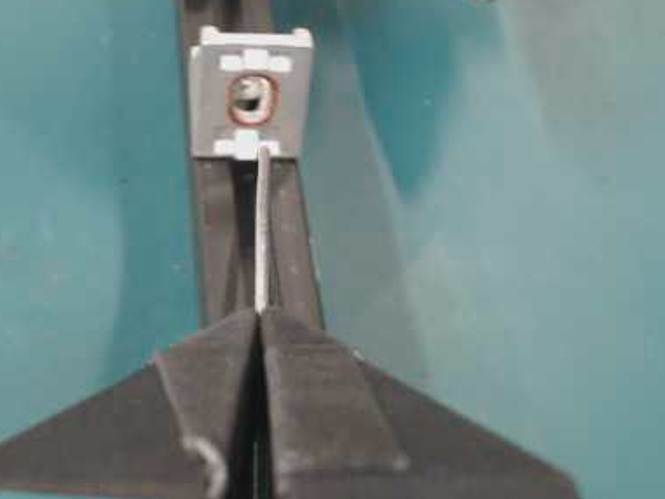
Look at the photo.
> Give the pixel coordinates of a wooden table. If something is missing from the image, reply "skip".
skip
> Check whether the camera can see a metal fitting. (yes/no)
Yes.
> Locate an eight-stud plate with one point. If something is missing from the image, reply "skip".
skip
